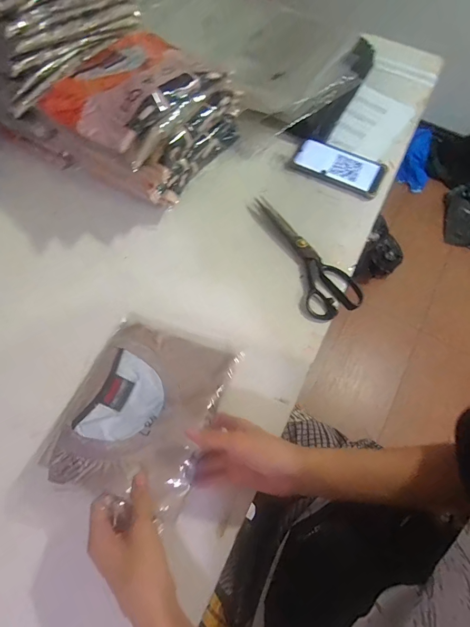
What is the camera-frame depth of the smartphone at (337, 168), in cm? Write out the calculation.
Opposite edges: (296, 151), (380, 184)
True size parallel to the image plane ~ 16.6 cm
Size in pixels = sqrt((380 - 296)**2 + (184 - 151)**2) = 90 px
Focal length ~ 340 px
Depth = focal length * true size / size in pixels = 340 * 16.6 / 90 = 62.7 cm
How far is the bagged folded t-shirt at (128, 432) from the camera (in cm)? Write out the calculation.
Opposite edges: (157, 327), (94, 495)
True size parallel to the image plane ~ 23.0 cm
Size in pixels = sqrt((157 - 94)**2 + (495 - 327)**2) = 179 px
Depth = focal length * true size / size in pixels = 340 * 23.0 / 179 = 43.7 cm
